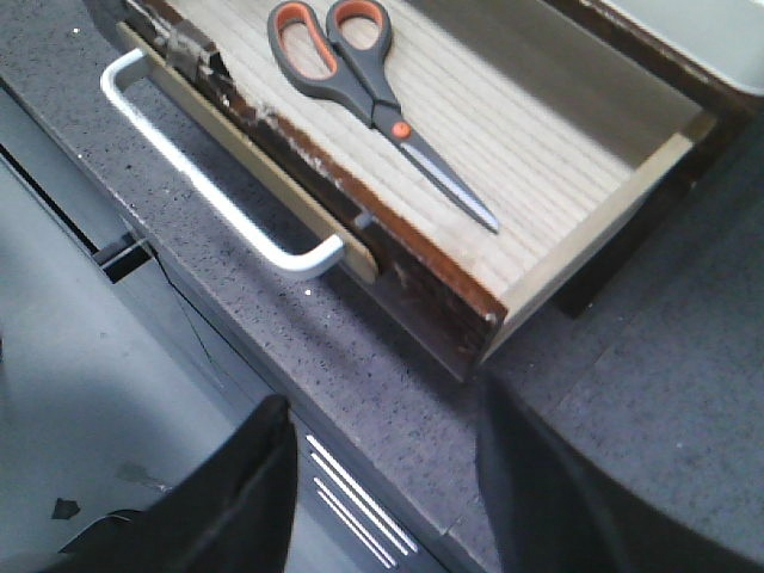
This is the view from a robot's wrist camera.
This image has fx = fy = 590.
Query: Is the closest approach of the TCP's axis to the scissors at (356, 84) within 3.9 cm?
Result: No.
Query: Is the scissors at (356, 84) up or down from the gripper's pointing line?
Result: For pointing at the scissors at (356, 84), the required vertical shift in gripper coordinates is up.
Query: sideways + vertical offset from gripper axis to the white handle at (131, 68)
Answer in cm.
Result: Aligning the claw with the white handle at (131, 68) in gripper coordinates takes 13.7 cm to the left and 6.2 cm up.
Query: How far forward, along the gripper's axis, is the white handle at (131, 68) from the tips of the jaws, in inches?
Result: The white handle at (131, 68): 9.3 in.
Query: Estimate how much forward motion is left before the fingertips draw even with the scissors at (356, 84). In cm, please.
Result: That'd be 26.2 cm.
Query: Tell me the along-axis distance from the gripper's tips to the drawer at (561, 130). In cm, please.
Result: About 25.1 cm, forward only.
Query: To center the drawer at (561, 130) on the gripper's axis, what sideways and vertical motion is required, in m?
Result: To line the gripper up with the drawer at (561, 130) in its own frame, it should move 0.101 m to the right and 0.028 m up.
